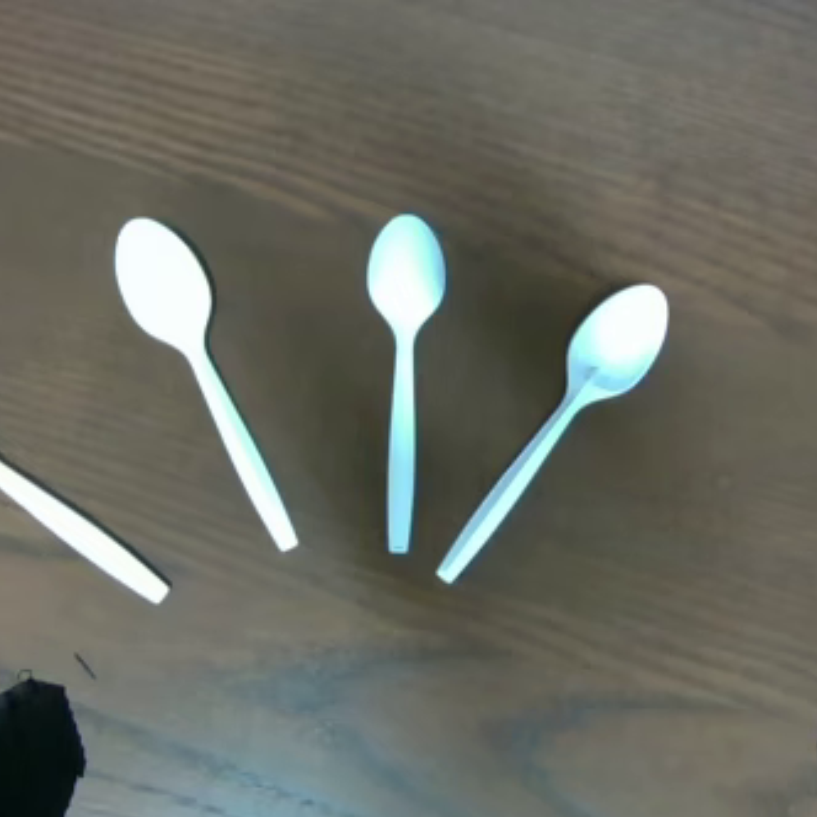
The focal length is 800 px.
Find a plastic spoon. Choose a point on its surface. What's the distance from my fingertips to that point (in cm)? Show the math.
Where the fingertips would meet: at (432, 727), depth ~ 9.5 cm
Plastic spoon: at (163, 279), depth ~ 36.5 cm
Forward = object depth - fingertip depth = 36.5 - 9.5 = 27.0 cm
Right of the fingertips ~ -12.6 cm
Down from the fingertips ~ -10.9 cm
Distance = sqrt(forward**2 + right**2 + down**2) = sqrt(27.0**2 + (-12.6)**2 + (-10.9)**2) = 31.7 cm
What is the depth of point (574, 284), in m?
0.393
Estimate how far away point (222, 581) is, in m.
0.341
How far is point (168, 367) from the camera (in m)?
0.366
